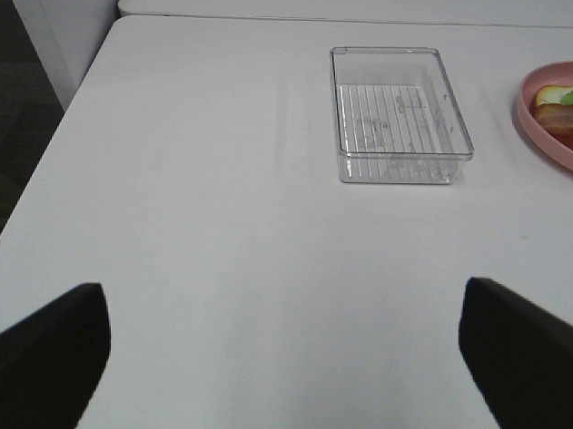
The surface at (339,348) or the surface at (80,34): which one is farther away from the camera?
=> the surface at (80,34)
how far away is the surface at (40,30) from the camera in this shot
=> 0.516 metres
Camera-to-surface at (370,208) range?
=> 0.458 metres
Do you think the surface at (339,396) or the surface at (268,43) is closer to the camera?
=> the surface at (339,396)
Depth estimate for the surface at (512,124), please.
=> 0.541 metres
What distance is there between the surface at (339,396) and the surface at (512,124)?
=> 0.391 metres
